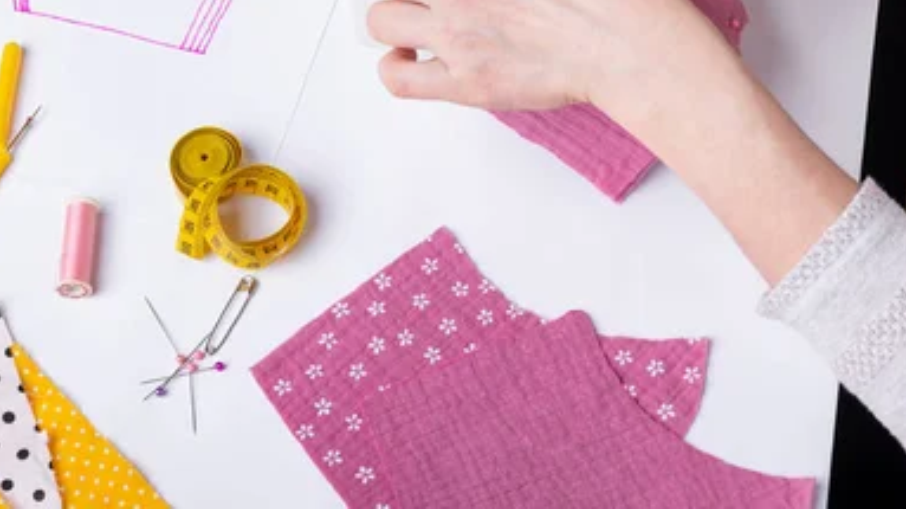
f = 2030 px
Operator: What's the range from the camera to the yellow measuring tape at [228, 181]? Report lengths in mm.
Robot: 1043 mm
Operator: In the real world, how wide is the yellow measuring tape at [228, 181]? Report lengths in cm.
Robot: 8.0 cm
